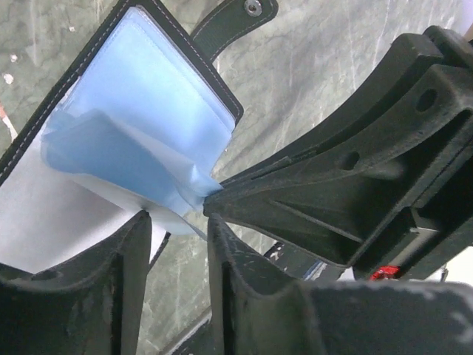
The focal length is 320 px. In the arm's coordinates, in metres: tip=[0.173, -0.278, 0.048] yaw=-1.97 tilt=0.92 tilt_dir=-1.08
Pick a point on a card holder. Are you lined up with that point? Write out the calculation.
Card holder: pixel (141, 96)
Spot straight below the gripper: (161, 209)
Error right in the picture ≈ 0.005 m, ignoring height (the point only appears left of the landing spot because of the viewpoint)
Error up in the picture ≈ 0.055 m
Picture right, in the arm's axes = (cos(yaw), sin(yaw)) = (cos(-1.97), sin(-1.97)) = (-0.389, -0.921)
Picture up, in the arm's axes = (-sin(yaw), cos(yaw)) = (0.921, -0.389)
Move = error right × picture right + error up × picture up = 0.005 × (-0.389, -0.921) + 0.055 × (0.921, -0.389) = (0.049, -0.026) m
Target = tip + move = (0.173, -0.278) + (0.049, -0.026) = (0.222, -0.304) m
Distance to move = √(0.049² + (-0.026)²) = 0.055 m
Lined up (within 0.02 m)? 0.055 ≥ 0.02, so no
